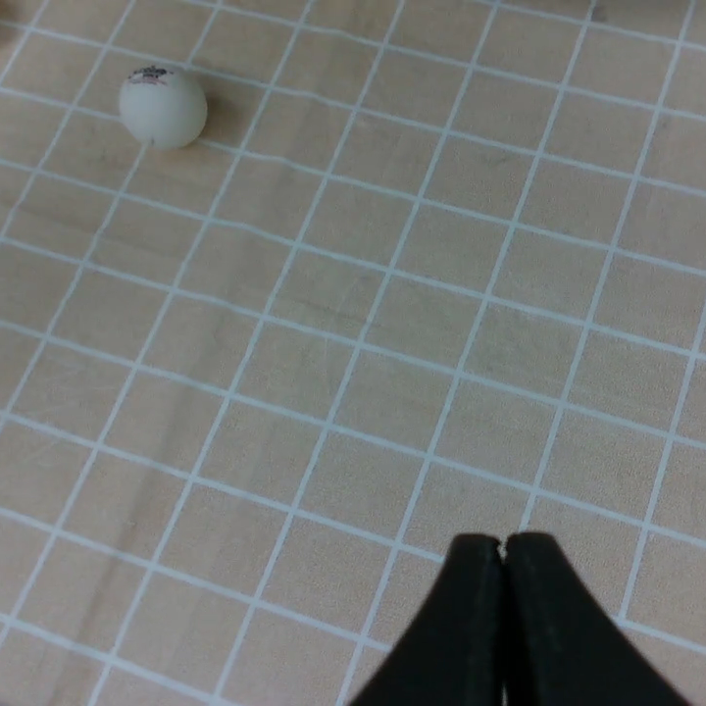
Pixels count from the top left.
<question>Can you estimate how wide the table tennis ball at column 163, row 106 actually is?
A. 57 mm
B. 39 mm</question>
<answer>B</answer>
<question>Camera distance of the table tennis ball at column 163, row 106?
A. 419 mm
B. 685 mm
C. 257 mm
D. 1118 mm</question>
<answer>A</answer>
